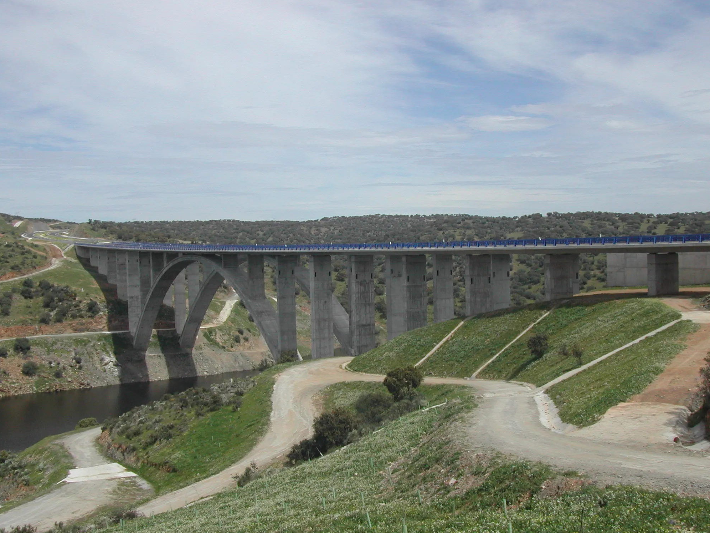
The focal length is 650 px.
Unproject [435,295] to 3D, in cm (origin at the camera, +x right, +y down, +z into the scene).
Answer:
(736, 265, 5999)

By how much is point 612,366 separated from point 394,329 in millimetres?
34273

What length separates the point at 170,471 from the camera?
4127cm

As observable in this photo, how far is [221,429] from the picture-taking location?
45.4m

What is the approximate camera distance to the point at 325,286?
73124 millimetres

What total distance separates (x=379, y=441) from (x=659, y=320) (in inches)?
769

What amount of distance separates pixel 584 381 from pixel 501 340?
57.7 ft

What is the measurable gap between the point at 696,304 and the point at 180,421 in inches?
1468

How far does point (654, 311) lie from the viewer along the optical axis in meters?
39.6

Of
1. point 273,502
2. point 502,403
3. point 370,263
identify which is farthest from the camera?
point 370,263

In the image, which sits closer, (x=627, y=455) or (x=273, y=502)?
(x=627, y=455)

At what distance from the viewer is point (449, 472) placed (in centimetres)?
1982

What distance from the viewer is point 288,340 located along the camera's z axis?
250 ft

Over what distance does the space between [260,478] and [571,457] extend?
16.4 meters

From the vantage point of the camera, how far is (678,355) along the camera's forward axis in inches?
1180

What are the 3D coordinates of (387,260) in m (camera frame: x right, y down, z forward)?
(3.25, -0.57, 64.31)

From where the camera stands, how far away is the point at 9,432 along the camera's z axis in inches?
2522

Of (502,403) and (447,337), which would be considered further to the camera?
(447,337)

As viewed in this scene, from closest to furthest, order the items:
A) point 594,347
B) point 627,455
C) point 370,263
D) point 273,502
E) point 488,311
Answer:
point 627,455 < point 273,502 < point 594,347 < point 488,311 < point 370,263

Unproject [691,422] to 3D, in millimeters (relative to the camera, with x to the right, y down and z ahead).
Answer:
(11501, 5324, 22284)

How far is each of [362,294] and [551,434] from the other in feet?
152

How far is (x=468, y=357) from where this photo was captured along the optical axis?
48799 mm

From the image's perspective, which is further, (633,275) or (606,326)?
(633,275)
